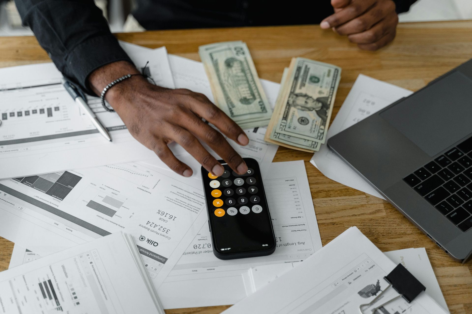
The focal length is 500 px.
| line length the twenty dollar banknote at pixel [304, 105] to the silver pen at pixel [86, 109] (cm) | 31.7 |
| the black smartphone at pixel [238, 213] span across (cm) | 7.6 |
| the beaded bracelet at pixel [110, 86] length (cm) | 8.8 |
